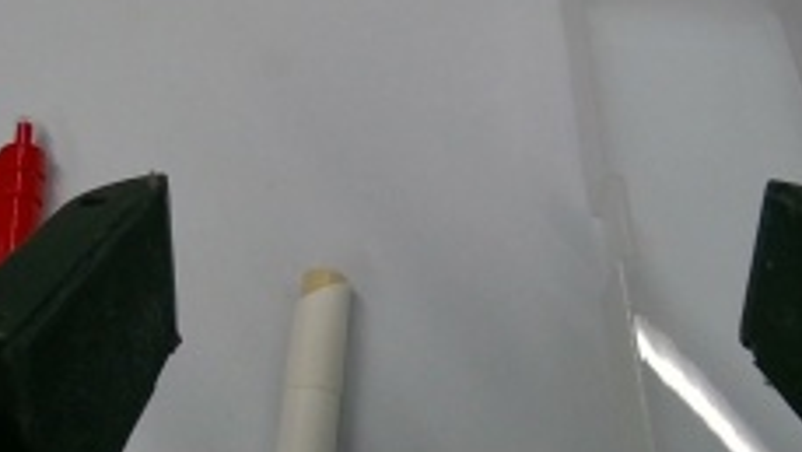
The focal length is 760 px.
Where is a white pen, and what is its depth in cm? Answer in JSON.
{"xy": [313, 425], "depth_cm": 15.8}
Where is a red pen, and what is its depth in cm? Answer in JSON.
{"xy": [1, 208], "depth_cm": 18.6}
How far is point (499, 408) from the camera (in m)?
0.17
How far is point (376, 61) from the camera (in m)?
0.22
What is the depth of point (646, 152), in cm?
20.7
